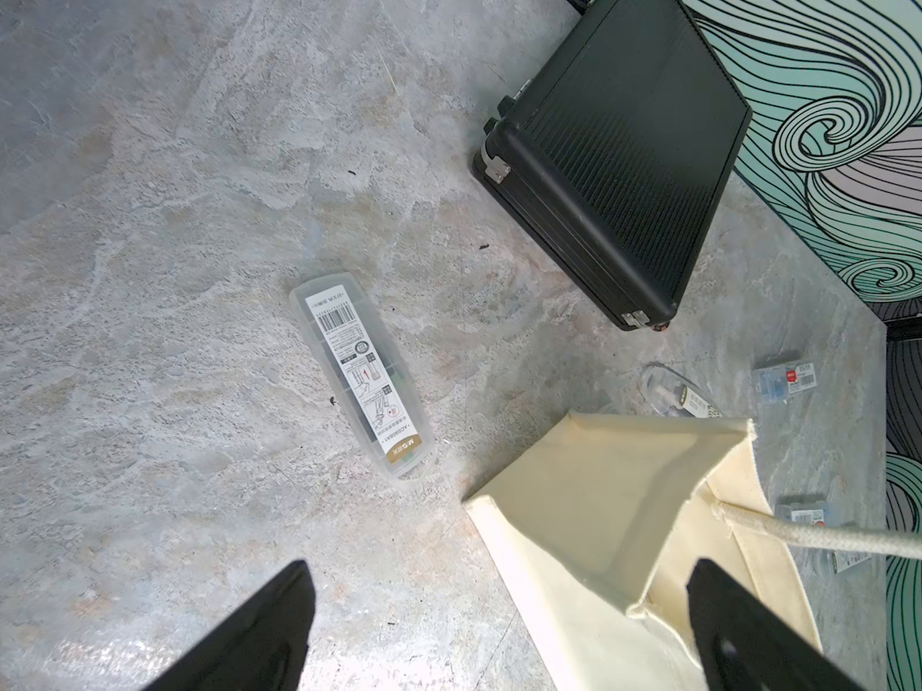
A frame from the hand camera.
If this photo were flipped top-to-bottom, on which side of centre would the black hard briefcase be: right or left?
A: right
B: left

A

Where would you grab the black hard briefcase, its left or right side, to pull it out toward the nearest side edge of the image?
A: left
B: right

B

